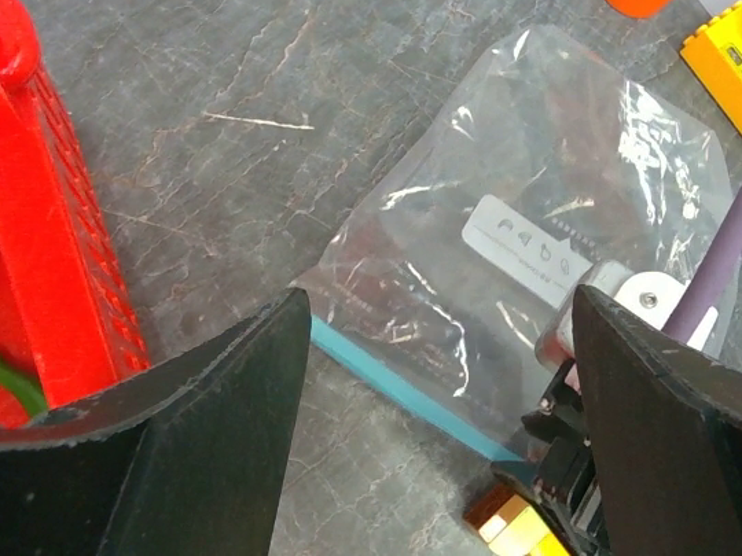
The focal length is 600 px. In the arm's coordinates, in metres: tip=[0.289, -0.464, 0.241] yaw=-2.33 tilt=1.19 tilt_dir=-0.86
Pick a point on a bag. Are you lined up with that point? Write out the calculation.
Bag: pixel (542, 172)
Where the gripper would land if it went straight down: (349, 364)
Offset right in the image ≈ 0.132 m
Offset up in the image ≈ 0.137 m
Image right, in the arm's axes = (cos(yaw), sin(yaw)) = (cos(-2.33), sin(-2.33)) = (-0.688, -0.725)
Image up, in the arm's axes = (-sin(yaw), cos(yaw)) = (0.725, -0.688)
Move = offset right × image right + offset up × image up = 0.132 × (-0.688, -0.725) + 0.137 × (0.725, -0.688) = (0.009, -0.190) m
Target = tip + move = (0.289, -0.464) + (0.009, -0.190) = (0.298, -0.654) m
Distance to move = √(0.009² + (-0.190)²) = 0.190 m
Lined up (within 0.02 m)? 0.190 ≥ 0.02, so no
